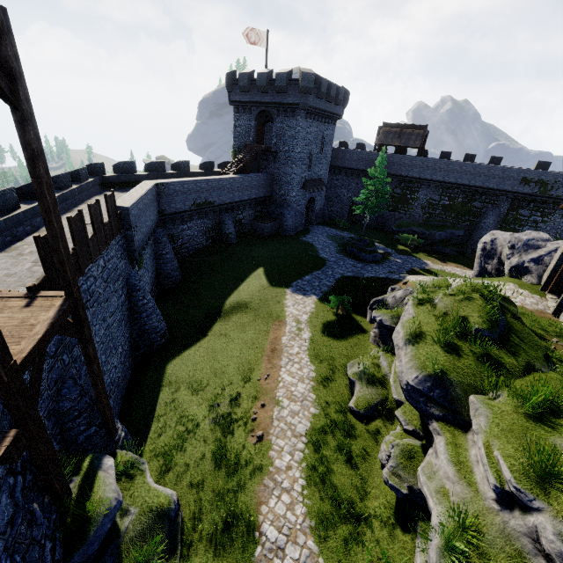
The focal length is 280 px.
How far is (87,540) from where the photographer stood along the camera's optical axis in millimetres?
6711

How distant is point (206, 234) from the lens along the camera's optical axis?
29.2 meters

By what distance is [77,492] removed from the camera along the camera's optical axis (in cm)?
742

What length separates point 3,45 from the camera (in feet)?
17.1

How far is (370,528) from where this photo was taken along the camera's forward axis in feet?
28.5

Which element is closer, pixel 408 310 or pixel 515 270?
pixel 408 310

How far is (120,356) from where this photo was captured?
1482 centimetres

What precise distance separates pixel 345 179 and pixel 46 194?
142 feet

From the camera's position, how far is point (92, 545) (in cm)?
682

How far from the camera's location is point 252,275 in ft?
81.3

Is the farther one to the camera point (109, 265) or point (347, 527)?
point (109, 265)

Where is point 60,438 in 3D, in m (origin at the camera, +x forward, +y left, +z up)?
(9.04, 7.10, -5.04)

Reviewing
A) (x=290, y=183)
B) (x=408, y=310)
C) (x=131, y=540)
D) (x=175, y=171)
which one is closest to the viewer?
(x=131, y=540)

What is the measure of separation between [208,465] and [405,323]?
9.74 metres

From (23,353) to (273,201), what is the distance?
33.1 m

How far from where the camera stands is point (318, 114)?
109 feet

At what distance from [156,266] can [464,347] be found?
74.0ft

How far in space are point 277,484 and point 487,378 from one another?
7.76m

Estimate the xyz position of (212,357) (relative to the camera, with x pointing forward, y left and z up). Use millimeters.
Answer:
(17203, 4220, -4650)

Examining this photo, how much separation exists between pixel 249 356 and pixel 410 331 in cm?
923

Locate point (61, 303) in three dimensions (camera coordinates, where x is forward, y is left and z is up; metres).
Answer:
(7.32, 5.73, -0.56)

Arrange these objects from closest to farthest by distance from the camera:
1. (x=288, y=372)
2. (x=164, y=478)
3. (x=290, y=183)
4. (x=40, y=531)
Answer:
(x=40, y=531) → (x=164, y=478) → (x=288, y=372) → (x=290, y=183)

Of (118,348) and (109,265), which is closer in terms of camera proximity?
(109,265)
